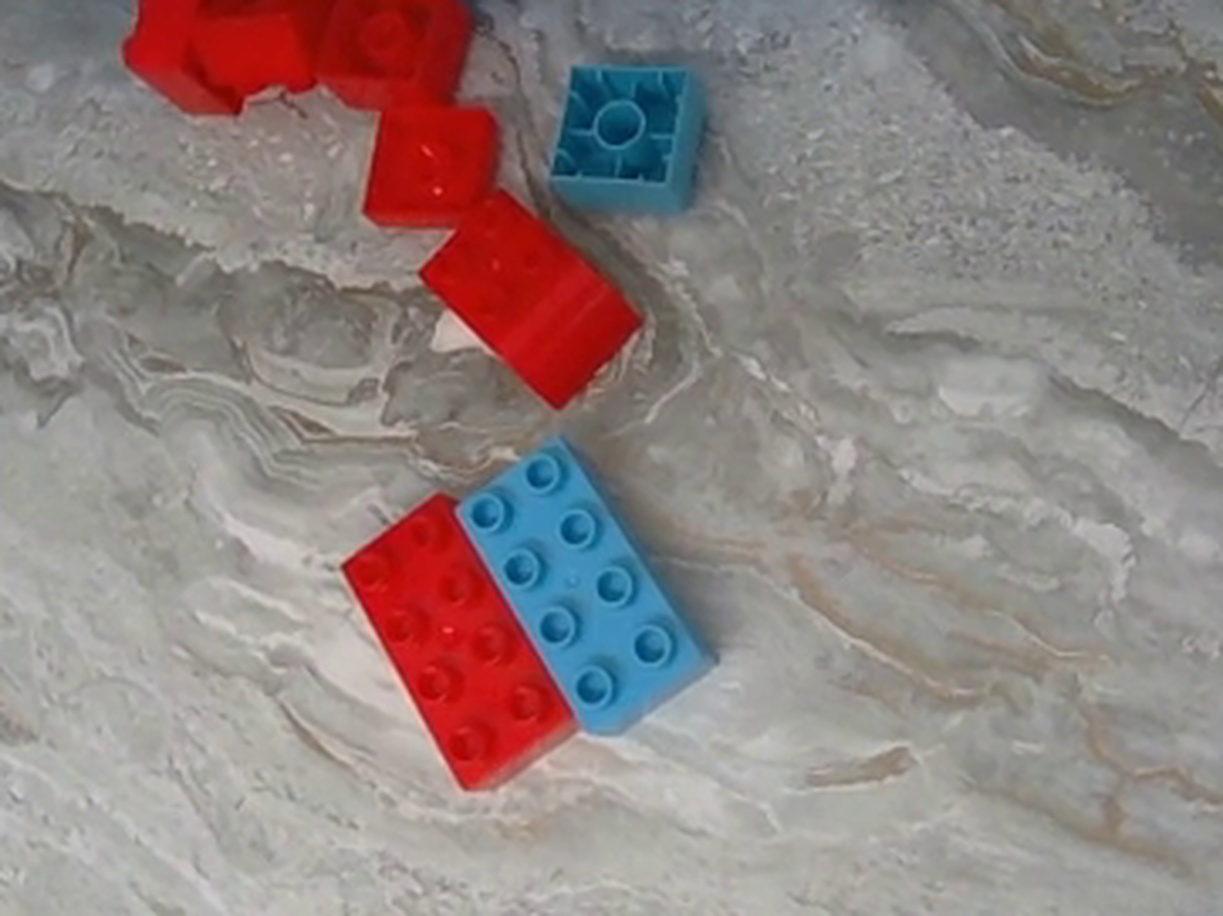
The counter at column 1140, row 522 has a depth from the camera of 29.0 centimeters.
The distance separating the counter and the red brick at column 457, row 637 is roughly 15.6 centimeters.
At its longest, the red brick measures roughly 6.5 centimeters.
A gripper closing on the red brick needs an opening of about 3.0 centimeters.
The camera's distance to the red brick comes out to 30.9 centimeters.
